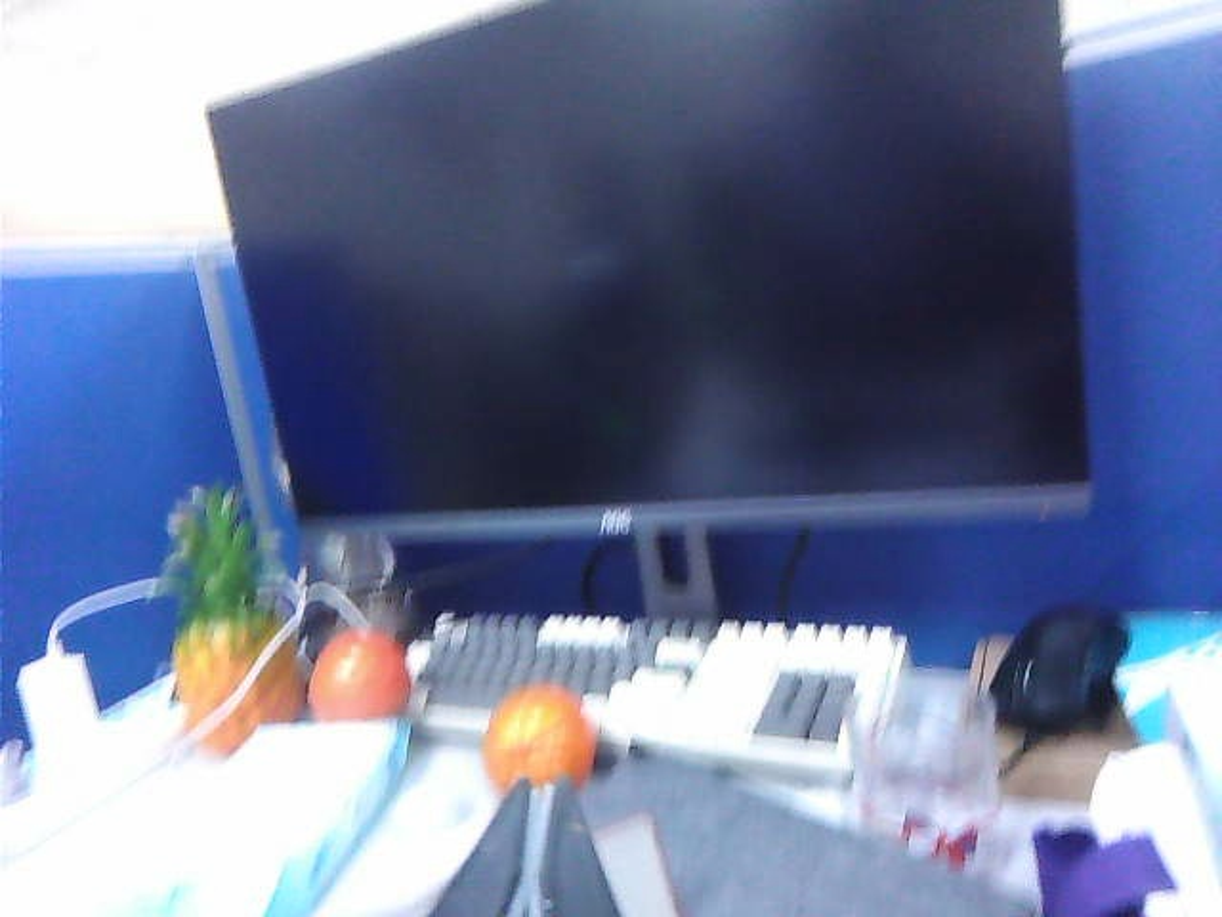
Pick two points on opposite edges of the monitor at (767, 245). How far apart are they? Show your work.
True span ≈ 60.9 cm
Endpoints: (241, 272), (1074, 230)
Span in the image = √((1074 − 241)² + (272 − 230)²) = 834 px
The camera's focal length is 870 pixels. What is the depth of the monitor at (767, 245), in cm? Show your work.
Depth = focal length × true span ÷ span in the image = 870 × 60.9 ÷ 834 = 63.5 cm
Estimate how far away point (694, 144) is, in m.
0.55
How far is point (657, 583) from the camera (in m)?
0.74
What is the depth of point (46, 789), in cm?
67.0
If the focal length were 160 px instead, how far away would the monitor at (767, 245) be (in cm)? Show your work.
Depth = focal length × true span ÷ span in the image = 160 × 60.9 ÷ 834 = 11.7 cm
